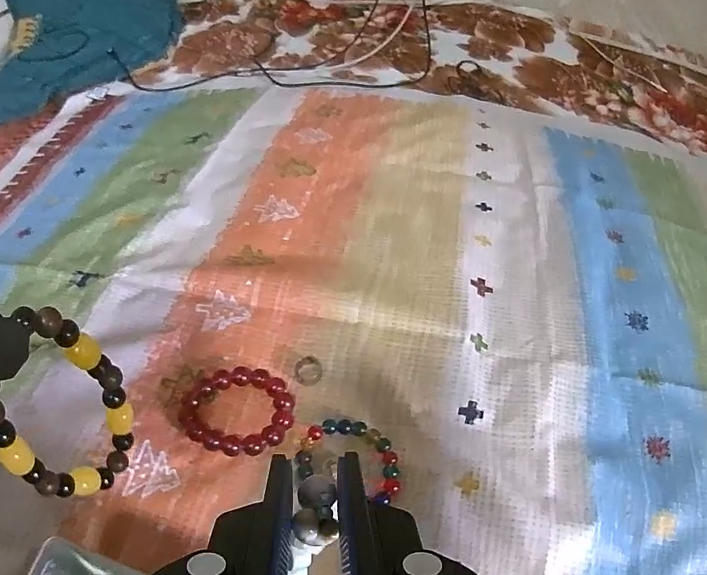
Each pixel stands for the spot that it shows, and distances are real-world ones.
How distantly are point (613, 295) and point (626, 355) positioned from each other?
0.215ft

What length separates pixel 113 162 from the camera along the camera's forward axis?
1.726 ft

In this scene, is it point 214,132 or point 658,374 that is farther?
point 214,132

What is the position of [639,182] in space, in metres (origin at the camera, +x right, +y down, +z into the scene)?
(0.348, -0.139, 0.521)

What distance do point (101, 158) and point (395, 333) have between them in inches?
17.02

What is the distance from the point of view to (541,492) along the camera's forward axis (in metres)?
0.257

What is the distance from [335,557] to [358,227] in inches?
10.88

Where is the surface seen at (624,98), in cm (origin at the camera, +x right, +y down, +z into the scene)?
(43.5, -31.7, 66.8)

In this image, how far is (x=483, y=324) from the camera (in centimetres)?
35.1

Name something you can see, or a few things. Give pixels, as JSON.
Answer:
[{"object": "multicoloured bead bracelet", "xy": [364, 444]}, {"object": "red bead bracelet", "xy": [238, 410]}, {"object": "small ring", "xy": [308, 370]}, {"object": "clear-and-white bead bracelet", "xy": [299, 565]}]

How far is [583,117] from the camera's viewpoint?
63.4 cm

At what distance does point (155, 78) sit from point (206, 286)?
53.6 cm

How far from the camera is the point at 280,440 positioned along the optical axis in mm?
286

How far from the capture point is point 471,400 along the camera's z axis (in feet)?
1.006

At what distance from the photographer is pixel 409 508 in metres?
0.253

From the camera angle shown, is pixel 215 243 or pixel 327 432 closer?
pixel 327 432

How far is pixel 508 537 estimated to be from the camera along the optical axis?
0.236 m
